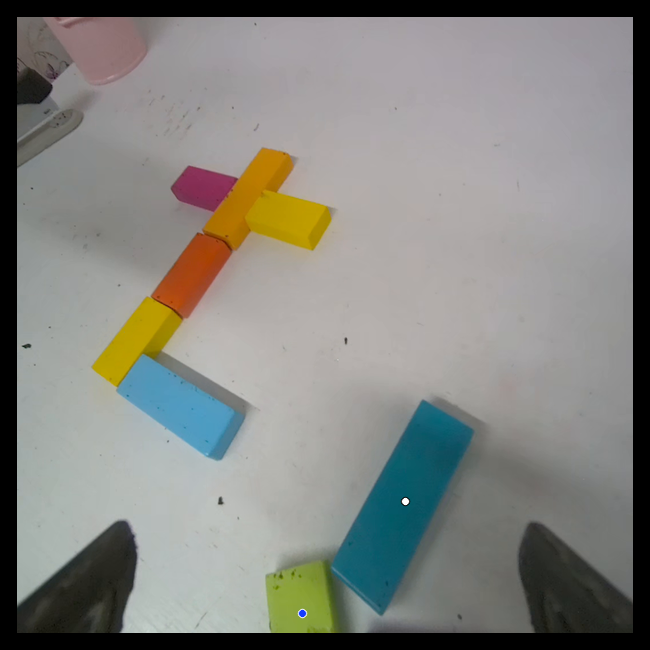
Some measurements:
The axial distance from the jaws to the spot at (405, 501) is 7 cm.
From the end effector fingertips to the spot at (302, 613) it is 11 cm.
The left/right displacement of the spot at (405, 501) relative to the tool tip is 4 cm right.
